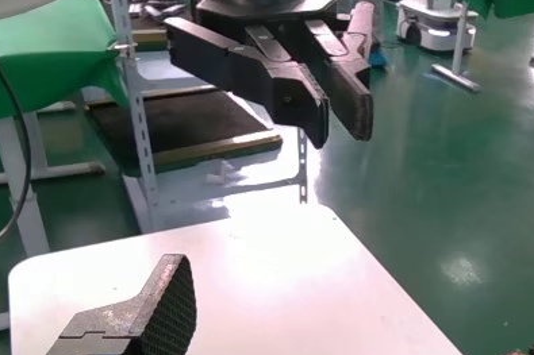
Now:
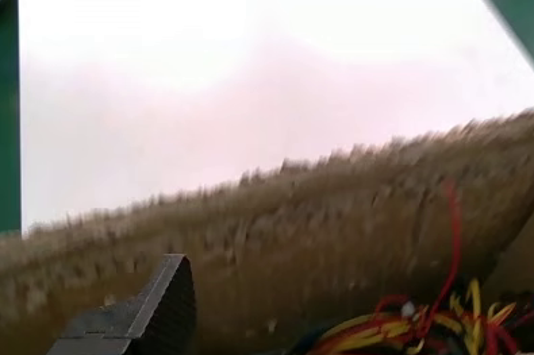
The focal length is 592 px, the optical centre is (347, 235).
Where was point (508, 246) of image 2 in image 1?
out of view
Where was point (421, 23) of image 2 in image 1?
[344, 299]
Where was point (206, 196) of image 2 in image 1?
out of view
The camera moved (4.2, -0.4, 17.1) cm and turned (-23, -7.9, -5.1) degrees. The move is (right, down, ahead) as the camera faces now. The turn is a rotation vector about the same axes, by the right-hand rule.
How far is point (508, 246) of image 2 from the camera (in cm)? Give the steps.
Same point in image 1: out of view, so can't triangulate
Depth by eye: about 32.7 cm
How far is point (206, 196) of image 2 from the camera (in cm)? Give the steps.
Same point in image 1: out of view, so can't triangulate
Depth by eye: about 24.0 cm
